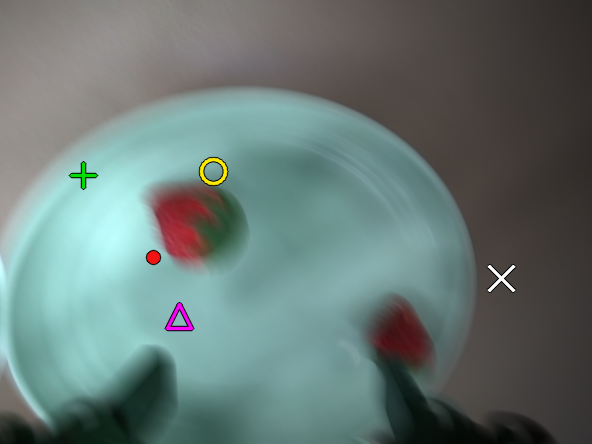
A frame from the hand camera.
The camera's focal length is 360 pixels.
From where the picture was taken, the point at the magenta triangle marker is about 17 cm away.
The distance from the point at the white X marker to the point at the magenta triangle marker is 18 cm.
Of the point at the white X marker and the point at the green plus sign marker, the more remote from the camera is the point at the white X marker.
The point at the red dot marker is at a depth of 15 cm.
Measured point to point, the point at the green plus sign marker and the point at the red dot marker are 5 cm apart.
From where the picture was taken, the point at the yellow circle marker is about 15 cm away.
